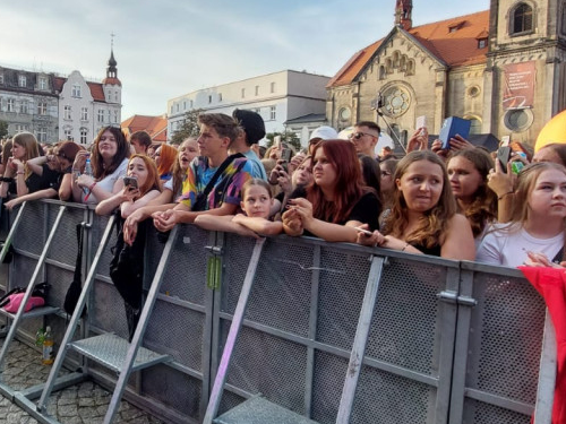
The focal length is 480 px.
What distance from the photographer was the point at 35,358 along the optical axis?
4499mm

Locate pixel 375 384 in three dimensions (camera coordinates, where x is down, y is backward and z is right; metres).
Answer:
(0.95, -2.81, 0.46)

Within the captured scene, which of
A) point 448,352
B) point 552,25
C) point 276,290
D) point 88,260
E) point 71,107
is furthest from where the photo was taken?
point 71,107

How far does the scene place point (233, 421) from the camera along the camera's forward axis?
9.27 feet

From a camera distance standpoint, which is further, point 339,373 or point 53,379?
point 53,379

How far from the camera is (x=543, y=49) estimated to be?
128 feet

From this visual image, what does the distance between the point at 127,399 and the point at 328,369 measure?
202cm

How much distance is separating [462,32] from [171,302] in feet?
168

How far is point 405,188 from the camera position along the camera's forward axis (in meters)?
2.99

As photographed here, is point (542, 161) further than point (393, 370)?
Yes

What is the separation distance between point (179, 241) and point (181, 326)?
656 millimetres

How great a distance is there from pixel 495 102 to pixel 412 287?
41.6m

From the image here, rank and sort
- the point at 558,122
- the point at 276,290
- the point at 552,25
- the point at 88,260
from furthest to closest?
the point at 552,25 > the point at 558,122 > the point at 88,260 > the point at 276,290

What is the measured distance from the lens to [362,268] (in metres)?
2.83

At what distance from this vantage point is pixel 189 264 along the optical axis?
3509 millimetres

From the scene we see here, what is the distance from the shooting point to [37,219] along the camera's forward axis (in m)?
4.68

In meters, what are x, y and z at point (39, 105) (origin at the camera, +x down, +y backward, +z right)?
(-14.19, -57.50, -32.48)

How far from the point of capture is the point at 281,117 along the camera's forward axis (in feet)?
218

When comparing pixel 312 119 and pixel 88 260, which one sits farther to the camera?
pixel 312 119

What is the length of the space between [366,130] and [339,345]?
3181 millimetres

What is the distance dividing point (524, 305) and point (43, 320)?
4.28 meters

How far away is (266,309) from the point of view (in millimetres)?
3164

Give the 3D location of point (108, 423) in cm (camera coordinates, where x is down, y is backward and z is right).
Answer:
(148, -312, -123)
